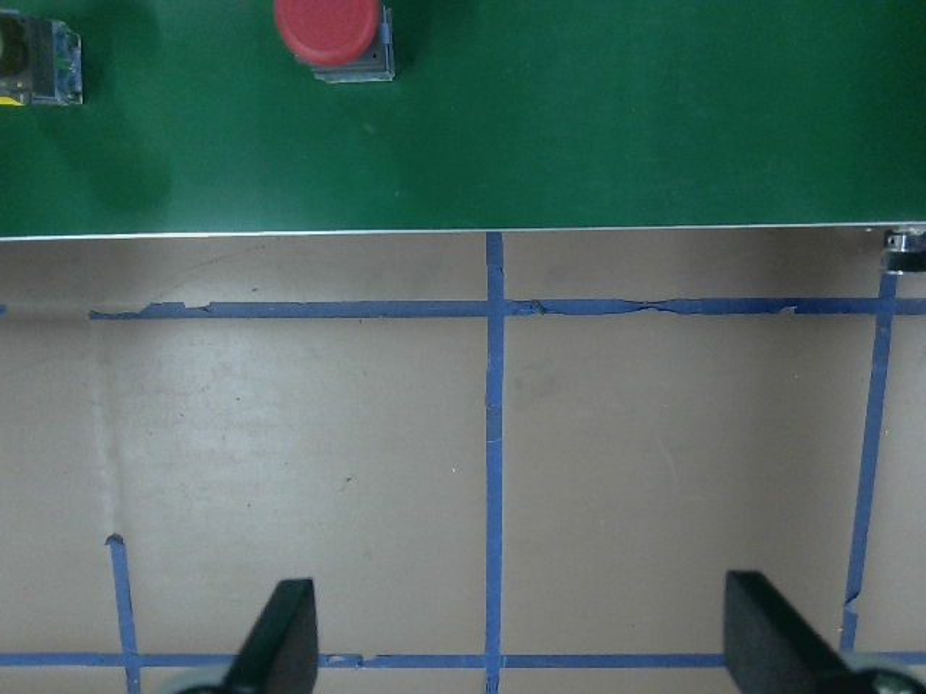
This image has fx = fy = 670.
After a 8 cm push forward along its pointing axis, is the end effector still shy of the red button? Reply YES or NO. Answer: YES
What is the lateral distance, with direction, from the gripper tips to the red button? Answer: Left: 6.7 cm
What's the image-vertical offset of the red button from the gripper's line in the wrist camera? Answer: Up: 17.1 cm
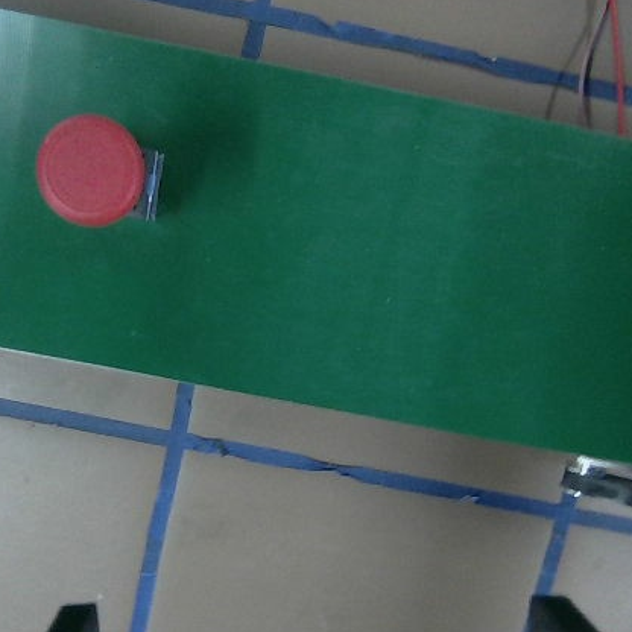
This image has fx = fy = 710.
After a 30 cm push forward along its pointing axis, is the end effector still shy of the red cap? Reply YES or NO. Answer: NO
What is the lateral distance, with direction, from the gripper tips to the red cap? Answer: Left: 7.8 cm
What's the image-vertical offset of the red cap from the gripper's line in the wrist camera? Answer: Up: 12.4 cm
